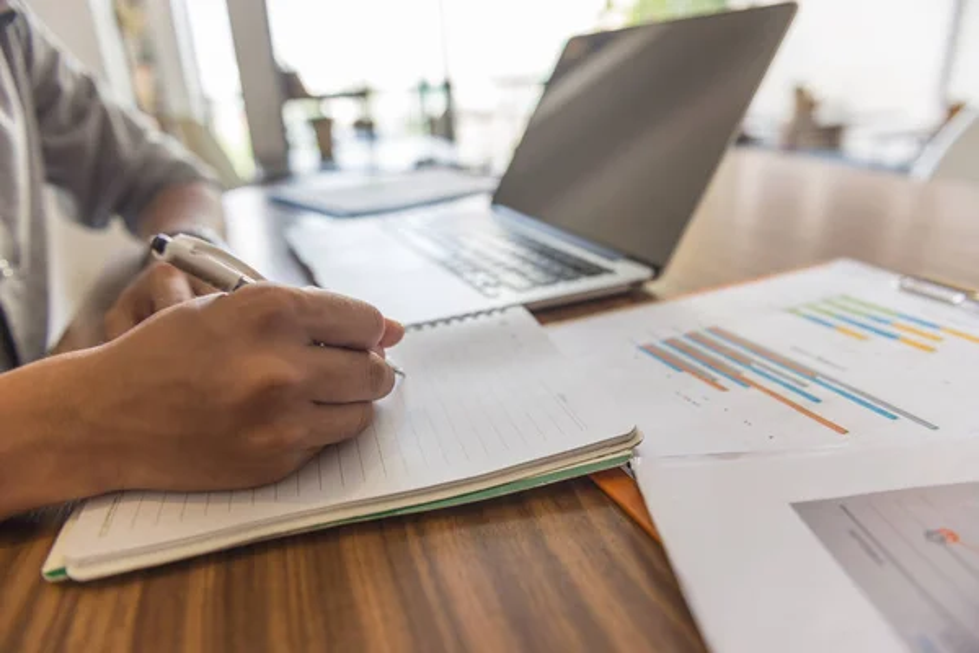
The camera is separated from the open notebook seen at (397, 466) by 26.6 cm.
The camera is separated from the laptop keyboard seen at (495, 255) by 47.7 cm.
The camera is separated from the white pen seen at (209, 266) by 30.3 cm.
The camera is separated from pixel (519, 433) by 27.6 cm.
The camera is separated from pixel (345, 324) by 26.8 cm.
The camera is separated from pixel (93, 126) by 62.3 cm.
